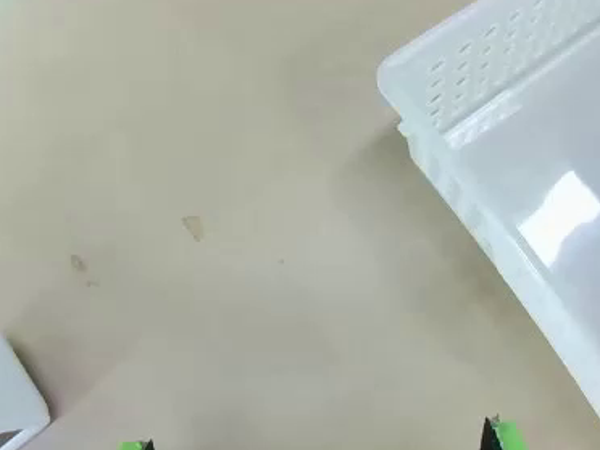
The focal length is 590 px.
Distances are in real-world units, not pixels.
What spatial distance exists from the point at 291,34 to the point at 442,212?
0.111 meters

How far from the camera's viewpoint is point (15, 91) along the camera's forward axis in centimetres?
29.3

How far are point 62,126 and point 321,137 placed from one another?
0.134 m

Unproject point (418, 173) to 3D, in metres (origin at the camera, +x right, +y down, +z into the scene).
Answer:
(0.051, -0.023, 0.250)

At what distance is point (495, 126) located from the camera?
246 millimetres

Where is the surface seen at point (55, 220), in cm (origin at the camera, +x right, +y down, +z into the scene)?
(-12.0, -0.4, 27.1)

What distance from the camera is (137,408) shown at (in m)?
0.246

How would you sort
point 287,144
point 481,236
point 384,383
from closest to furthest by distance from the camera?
point 481,236, point 384,383, point 287,144

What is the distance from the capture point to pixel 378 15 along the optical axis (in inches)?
10.53

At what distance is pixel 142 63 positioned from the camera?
0.282 m

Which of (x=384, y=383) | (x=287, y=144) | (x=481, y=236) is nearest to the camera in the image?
(x=481, y=236)

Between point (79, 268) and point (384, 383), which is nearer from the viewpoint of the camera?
point (384, 383)

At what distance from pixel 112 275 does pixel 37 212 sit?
0.056 meters

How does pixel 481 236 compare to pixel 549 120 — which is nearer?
pixel 481 236

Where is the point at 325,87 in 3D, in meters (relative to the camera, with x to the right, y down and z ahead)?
(0.012, -0.063, 0.264)

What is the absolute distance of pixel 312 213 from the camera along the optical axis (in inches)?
9.94

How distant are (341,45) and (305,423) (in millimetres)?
171

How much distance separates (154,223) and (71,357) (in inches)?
2.94

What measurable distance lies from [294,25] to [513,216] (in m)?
0.136

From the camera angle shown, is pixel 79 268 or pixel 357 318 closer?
pixel 357 318

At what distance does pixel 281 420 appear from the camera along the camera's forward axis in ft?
0.776

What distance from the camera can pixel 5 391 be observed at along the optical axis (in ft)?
0.733

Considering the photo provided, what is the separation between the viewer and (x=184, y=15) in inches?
11.18
